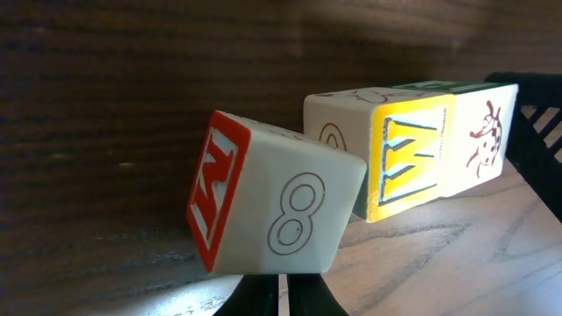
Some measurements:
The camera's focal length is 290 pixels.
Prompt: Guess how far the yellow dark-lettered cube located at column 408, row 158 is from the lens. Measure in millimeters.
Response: Close to 71 millimeters.

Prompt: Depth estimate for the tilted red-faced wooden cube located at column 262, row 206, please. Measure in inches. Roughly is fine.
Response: About 2 inches from the camera.

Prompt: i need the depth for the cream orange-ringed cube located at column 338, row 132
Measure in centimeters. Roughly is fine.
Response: It's roughly 7 centimeters from the lens.

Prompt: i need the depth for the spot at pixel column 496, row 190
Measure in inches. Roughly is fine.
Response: 6 inches, roughly.

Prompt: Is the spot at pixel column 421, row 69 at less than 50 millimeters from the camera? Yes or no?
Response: No.

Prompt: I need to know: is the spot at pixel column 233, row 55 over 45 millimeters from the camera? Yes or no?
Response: Yes.

